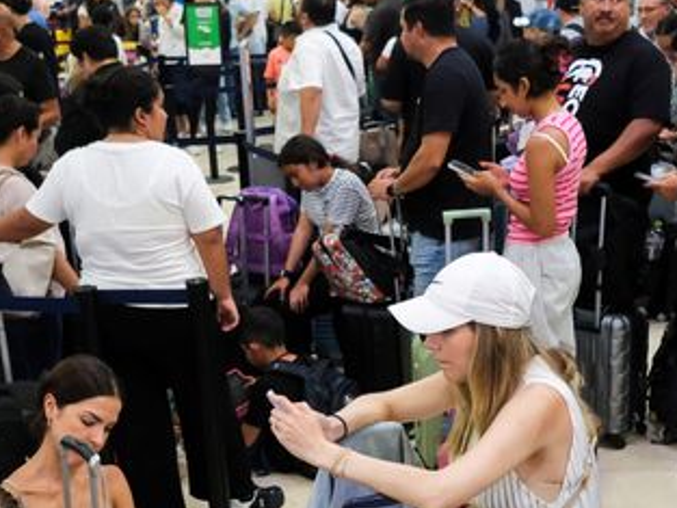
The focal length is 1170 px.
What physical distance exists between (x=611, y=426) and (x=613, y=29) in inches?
70.7

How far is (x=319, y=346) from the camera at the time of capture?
5335mm

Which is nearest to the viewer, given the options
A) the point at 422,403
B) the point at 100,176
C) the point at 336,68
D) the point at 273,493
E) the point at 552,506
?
the point at 552,506

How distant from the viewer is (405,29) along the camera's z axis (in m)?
5.40

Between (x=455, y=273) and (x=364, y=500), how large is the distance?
1.81 ft

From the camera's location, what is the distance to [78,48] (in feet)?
22.1

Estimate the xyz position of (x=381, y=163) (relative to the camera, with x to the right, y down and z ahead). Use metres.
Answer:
(0.28, -0.58, 7.74)

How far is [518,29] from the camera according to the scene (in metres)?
9.75

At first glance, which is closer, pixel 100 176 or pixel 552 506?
pixel 552 506

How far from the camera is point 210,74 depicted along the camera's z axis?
1200 centimetres

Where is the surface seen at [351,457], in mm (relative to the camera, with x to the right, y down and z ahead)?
(27, 432, 2461)

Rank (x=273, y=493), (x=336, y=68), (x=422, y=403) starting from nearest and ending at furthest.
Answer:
(x=422, y=403), (x=273, y=493), (x=336, y=68)

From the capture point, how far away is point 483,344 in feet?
8.60

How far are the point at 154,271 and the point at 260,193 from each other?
5.02 ft

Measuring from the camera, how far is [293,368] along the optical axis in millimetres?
4926

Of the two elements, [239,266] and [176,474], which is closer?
[176,474]

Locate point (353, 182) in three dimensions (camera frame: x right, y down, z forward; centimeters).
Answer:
(6, -30, 514)

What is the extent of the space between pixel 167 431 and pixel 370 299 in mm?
1164

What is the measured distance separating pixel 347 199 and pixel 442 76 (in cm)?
67

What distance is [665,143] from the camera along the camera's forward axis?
660cm

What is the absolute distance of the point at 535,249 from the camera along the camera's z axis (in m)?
4.63

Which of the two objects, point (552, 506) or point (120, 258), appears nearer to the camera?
point (552, 506)

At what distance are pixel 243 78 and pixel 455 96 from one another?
14.6 feet
